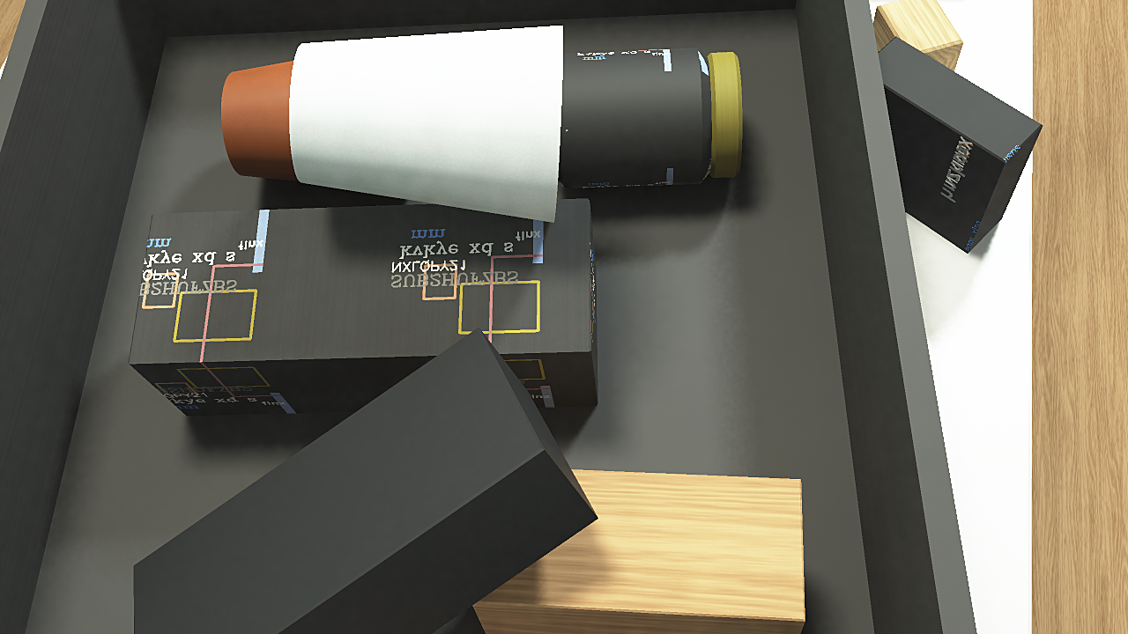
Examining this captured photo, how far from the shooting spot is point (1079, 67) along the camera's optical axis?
1775 millimetres

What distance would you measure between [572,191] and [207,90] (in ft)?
0.755

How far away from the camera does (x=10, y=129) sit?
531 mm

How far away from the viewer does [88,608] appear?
53.5 centimetres

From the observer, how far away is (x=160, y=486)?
1.847ft

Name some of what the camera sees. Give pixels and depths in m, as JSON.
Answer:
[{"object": "jar", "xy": [649, 118], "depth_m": 0.577}]

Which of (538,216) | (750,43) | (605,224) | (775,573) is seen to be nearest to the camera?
(775,573)

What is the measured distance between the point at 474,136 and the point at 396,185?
0.141ft

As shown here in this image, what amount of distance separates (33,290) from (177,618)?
204mm

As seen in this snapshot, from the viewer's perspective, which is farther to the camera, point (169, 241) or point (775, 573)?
point (169, 241)

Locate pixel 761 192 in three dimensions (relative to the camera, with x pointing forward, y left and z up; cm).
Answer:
(62.5, -10.5, 6.6)

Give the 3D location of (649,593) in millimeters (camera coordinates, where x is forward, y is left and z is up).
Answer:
(433, -31, -102)

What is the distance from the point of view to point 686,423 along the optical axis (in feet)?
1.839

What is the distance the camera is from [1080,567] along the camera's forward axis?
54.90 inches

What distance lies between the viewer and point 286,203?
64.3cm

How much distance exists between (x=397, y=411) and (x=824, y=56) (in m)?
0.294

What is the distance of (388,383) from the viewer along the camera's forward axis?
540mm

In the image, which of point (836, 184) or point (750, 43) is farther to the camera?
point (750, 43)
